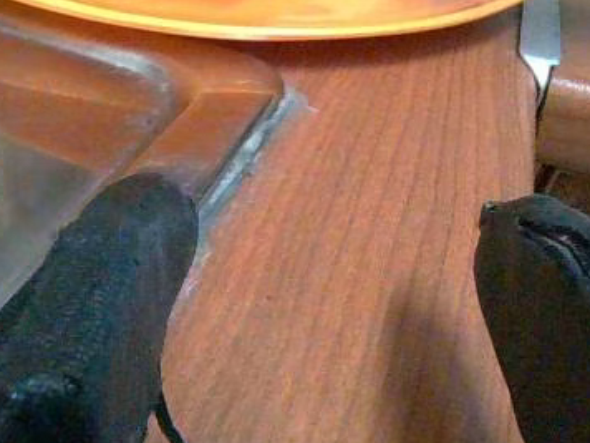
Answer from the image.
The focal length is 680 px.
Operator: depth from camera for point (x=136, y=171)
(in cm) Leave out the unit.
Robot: 14.3
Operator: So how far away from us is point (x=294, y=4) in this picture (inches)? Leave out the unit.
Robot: 8.7
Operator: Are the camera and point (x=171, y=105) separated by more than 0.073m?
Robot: yes
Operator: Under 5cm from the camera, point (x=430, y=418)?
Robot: no
